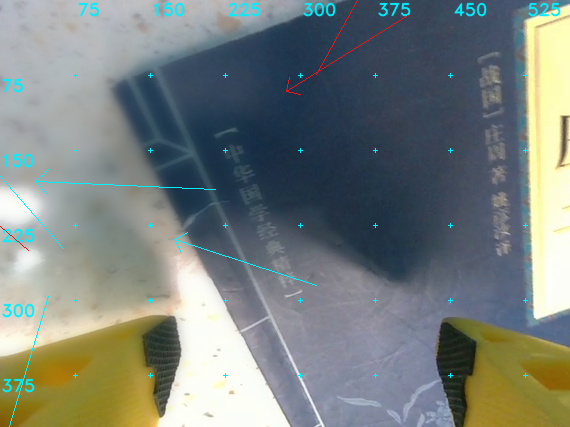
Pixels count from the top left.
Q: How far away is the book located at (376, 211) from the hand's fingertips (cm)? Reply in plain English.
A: 3.7 cm away.
